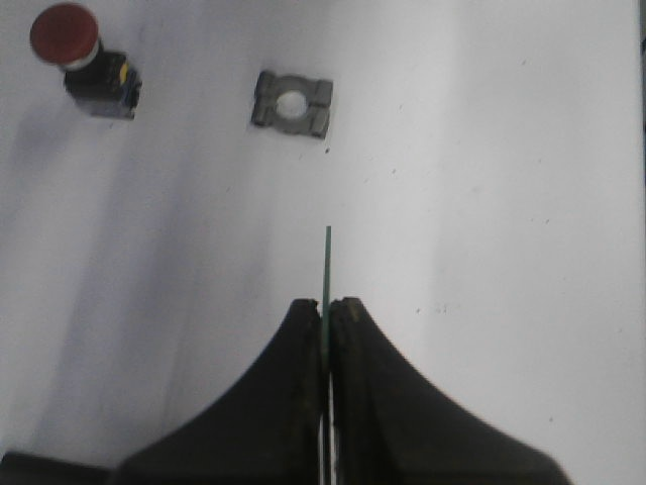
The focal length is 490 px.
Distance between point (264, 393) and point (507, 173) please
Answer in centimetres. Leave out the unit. 29.6
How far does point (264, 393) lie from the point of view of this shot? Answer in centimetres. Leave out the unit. 7.9
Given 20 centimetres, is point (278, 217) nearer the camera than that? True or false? false
